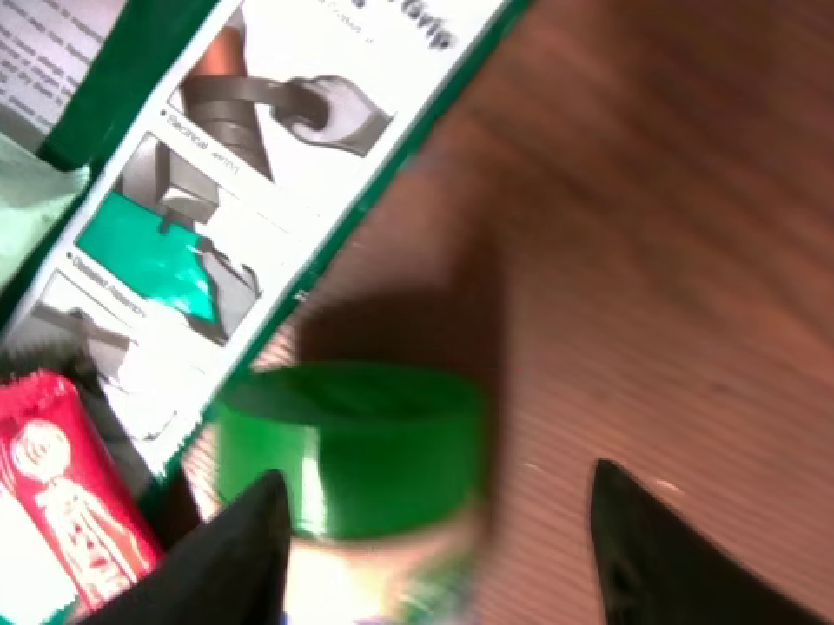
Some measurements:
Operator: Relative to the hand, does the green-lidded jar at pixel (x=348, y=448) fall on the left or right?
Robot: left
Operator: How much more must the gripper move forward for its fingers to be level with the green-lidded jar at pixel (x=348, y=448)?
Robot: 2.5 cm
